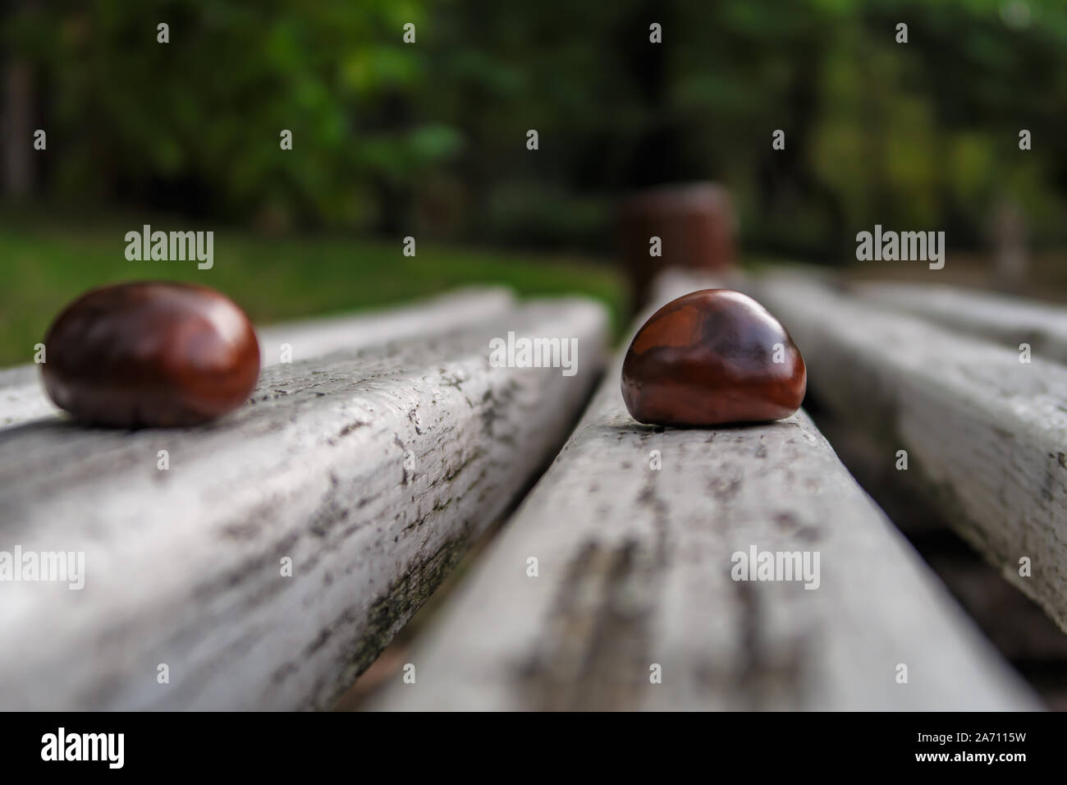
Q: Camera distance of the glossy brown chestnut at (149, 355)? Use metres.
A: 0.207 metres from the camera.
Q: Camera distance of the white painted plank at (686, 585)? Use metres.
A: 0.168 metres from the camera.
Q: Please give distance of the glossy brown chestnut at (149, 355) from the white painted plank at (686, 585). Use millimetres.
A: The distance is about 88 millimetres.
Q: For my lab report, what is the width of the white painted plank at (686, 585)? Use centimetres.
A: roughly 5.6 centimetres
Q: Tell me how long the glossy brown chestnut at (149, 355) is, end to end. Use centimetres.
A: It measures roughly 3.2 centimetres.
